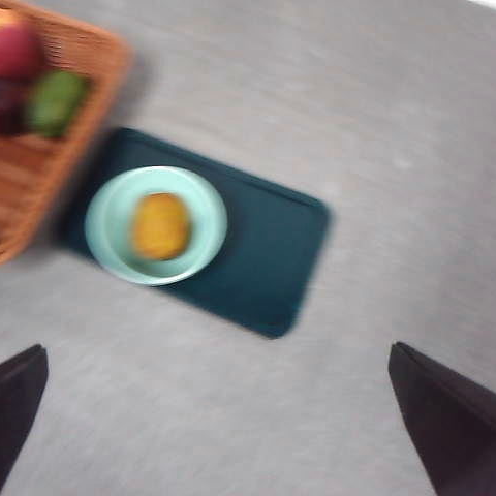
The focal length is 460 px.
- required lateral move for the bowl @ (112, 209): left
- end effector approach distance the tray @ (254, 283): 33 cm
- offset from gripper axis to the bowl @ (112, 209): left 10 cm / down 6 cm
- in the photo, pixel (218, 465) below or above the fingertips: below
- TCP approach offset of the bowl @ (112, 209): 34 cm
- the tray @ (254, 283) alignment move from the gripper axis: right 4 cm / down 14 cm
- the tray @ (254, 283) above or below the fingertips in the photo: above
